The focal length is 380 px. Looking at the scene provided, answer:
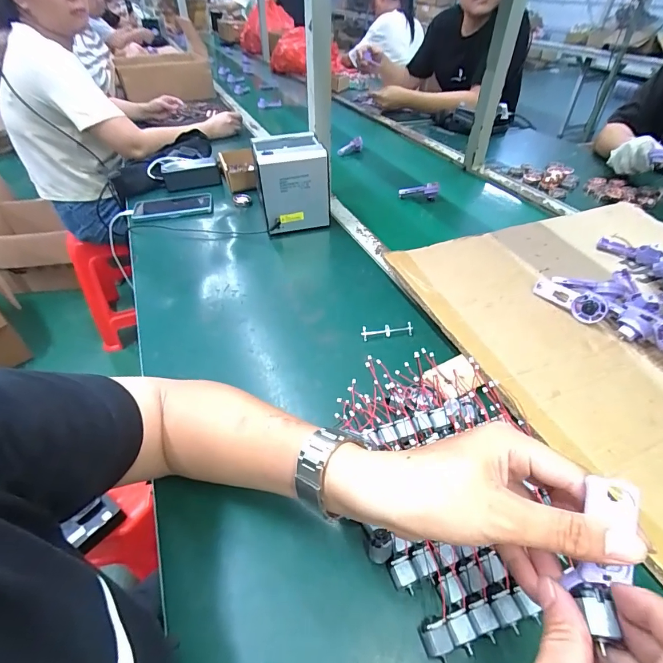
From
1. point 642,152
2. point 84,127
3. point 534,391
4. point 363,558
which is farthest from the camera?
point 84,127

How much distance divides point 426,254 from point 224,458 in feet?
1.510

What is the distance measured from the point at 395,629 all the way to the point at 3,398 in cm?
33.0

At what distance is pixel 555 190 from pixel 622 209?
18.2cm

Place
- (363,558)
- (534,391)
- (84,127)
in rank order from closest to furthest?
(363,558), (534,391), (84,127)

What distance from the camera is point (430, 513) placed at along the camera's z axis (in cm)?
20.9

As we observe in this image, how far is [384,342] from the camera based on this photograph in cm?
53.1

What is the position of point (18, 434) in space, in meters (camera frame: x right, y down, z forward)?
(-0.189, 0.062, 0.229)

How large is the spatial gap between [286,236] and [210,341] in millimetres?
253

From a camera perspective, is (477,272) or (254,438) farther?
(477,272)

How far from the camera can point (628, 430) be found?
406 millimetres

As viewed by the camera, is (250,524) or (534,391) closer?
(250,524)

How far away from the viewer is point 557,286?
54.0 centimetres

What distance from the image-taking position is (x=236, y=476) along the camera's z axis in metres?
0.319

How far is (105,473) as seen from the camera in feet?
0.908

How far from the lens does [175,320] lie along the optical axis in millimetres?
751

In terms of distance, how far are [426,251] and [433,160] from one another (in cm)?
68.4

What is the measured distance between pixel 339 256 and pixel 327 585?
1.668 ft

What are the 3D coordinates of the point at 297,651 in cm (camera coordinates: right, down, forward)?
(-2.7, 25.0, 29.6)

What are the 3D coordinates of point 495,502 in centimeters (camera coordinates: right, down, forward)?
(9.0, 9.3, 20.7)

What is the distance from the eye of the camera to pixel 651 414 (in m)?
0.426

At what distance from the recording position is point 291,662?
291mm

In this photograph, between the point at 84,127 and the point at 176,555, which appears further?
the point at 84,127
